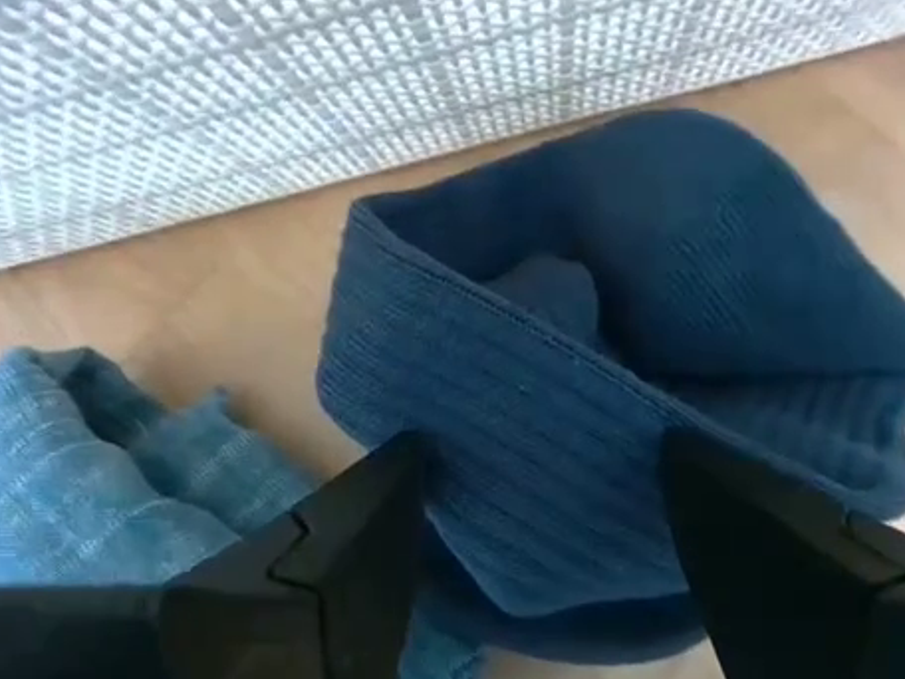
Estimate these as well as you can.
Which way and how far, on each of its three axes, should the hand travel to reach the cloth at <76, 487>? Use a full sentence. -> My fingers reach the cloth at <76, 487> once I move 3.6 in to the left, 0.6 in down and 0.5 in forward.
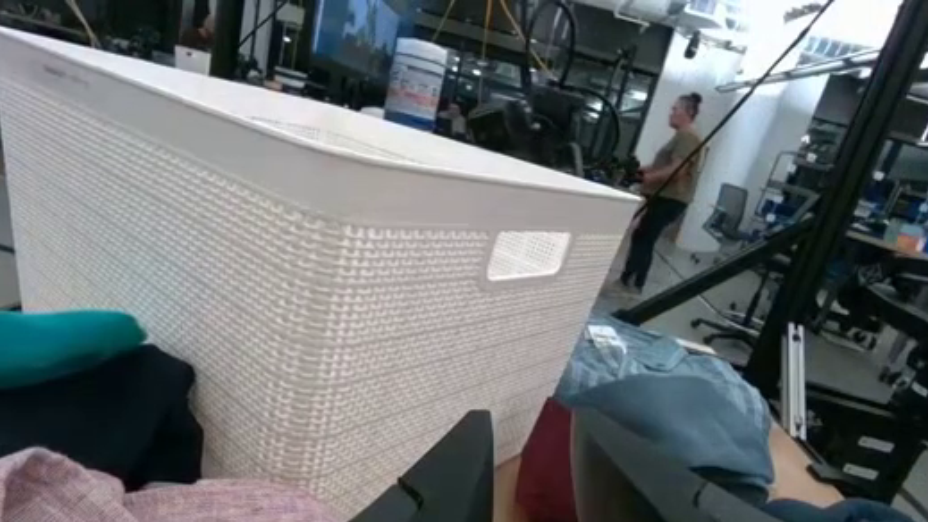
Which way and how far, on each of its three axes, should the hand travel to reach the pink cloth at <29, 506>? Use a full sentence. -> My fingers reach the pink cloth at <29, 506> once I move 5.6 in to the left, 2.1 in down and 1.8 in forward.
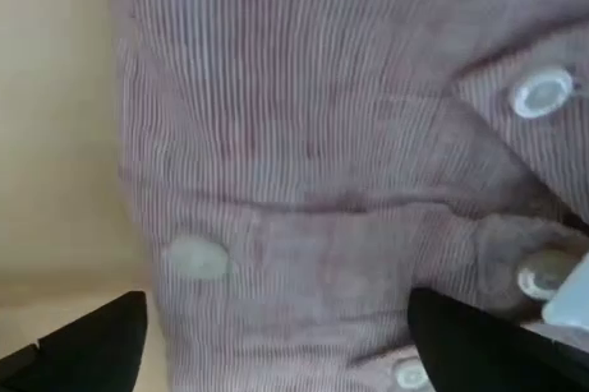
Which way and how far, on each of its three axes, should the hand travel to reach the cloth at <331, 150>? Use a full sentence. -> My fingers reach the cloth once I move 0.4 in to the right, 1.7 in up and 0.4 in back.
